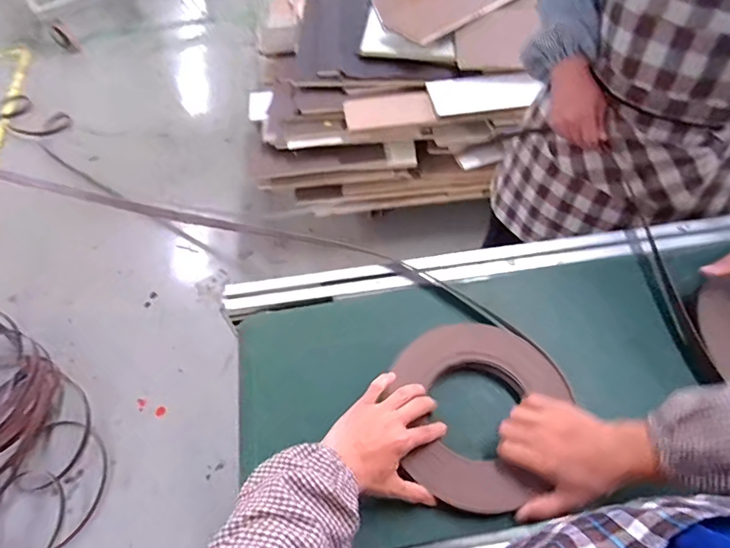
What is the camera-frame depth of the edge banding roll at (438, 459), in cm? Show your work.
Edge pixels: (481, 323), (482, 515)
Physical span parallel to the image plane ≈ 21.6 cm
Span in pixels = √((482 - 481)² + (515 - 323)²) = 192 px
Focal length ≈ 480 px
Depth = focal length × physical span / span in pixels = 480 × 21.6 / 192 = 54.0 cm
